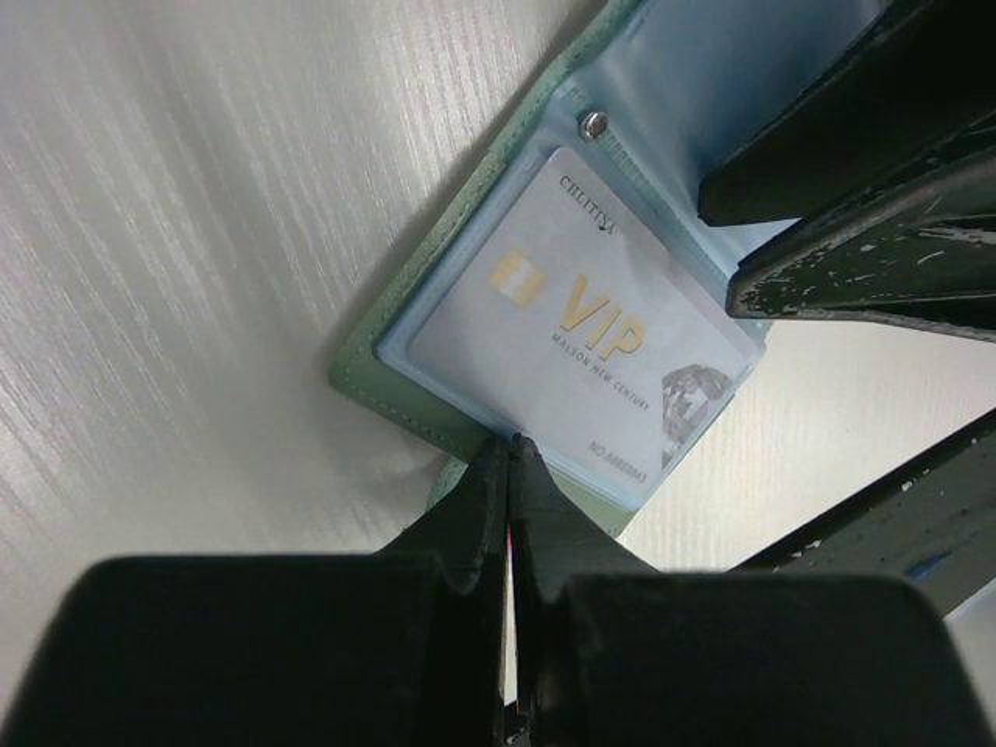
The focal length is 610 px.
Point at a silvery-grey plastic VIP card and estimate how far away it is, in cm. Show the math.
Location: (576, 338)
Edges: (500, 431), (658, 241)
Apparent span = √((658 - 500)² + (431 - 241)²) = 247 px
Real span ≈ 5.9 cm
Depth = focal length · real span / apparent span = 610 · 5.9 / 247 = 14.6 cm
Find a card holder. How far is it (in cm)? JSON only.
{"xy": [687, 78], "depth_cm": 13.2}
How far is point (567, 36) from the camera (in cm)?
12.2
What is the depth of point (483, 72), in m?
0.118
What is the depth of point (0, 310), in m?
0.099
